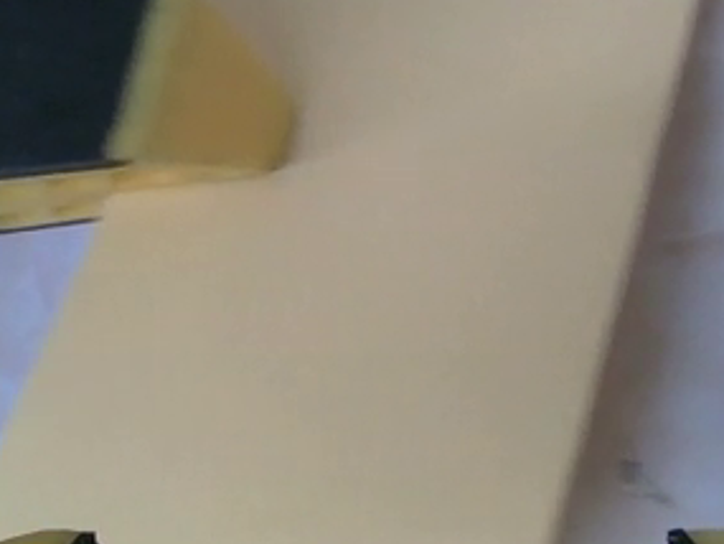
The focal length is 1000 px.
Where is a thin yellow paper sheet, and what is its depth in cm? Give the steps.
Pixel: (308, 400)
Edge pixels: (86, 260), (591, 397)
Size in pixels = √((591 − 86)² + (397 − 260)²) = 523 px
Real size ≈ 9.9 cm
Depth = focal length × real size / size in pixels = 1000 × 9.9 / 523 = 18.9 cm
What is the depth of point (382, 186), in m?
0.20
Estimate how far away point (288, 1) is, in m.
0.21
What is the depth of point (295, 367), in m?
0.19
